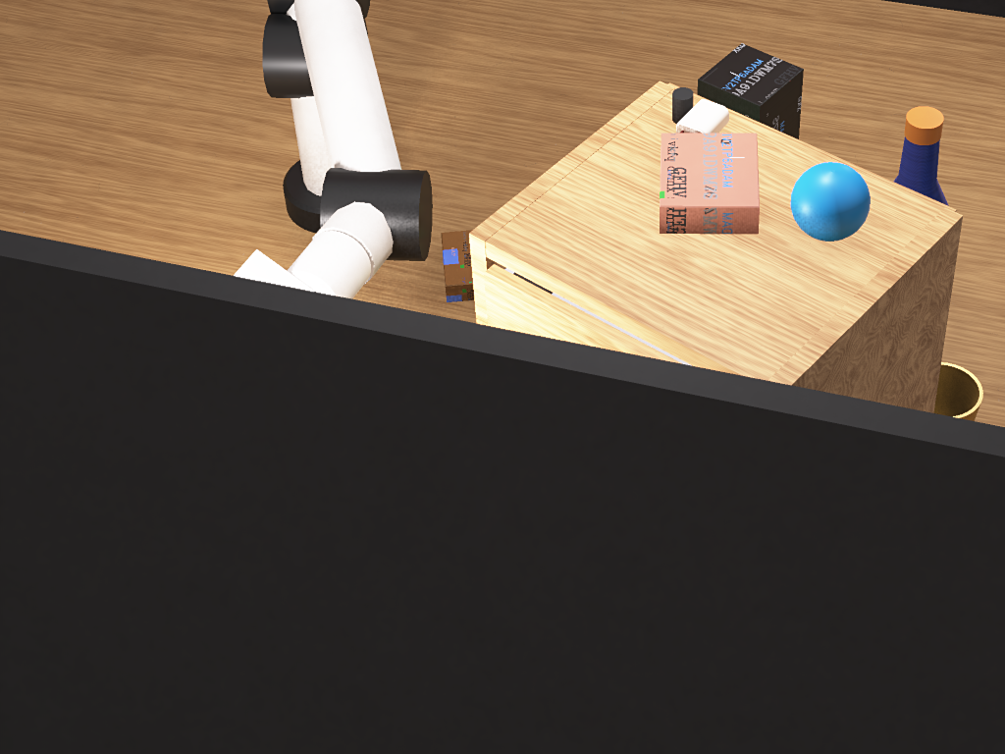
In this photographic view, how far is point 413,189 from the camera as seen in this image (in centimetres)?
172.0

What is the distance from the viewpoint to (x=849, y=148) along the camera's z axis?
2.041 meters

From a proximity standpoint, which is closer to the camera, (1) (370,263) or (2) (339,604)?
(2) (339,604)

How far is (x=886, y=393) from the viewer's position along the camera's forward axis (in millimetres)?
1465

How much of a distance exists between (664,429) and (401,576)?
0.794ft

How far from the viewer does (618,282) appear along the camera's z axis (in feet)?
4.577

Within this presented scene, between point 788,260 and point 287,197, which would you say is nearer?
point 788,260

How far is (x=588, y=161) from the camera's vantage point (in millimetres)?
1494

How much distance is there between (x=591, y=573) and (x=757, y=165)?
43.7 centimetres

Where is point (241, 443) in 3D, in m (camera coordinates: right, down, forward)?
(-0.153, 0.039, 1.146)

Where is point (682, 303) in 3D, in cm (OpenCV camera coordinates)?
(12.7, -5.2, 137.6)

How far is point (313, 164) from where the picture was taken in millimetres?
1949

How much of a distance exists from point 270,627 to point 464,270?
69.3cm

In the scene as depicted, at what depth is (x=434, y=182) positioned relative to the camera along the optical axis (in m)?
2.038

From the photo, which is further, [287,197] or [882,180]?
[287,197]

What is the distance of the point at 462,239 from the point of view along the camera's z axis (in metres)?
1.937

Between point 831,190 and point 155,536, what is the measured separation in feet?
1.726
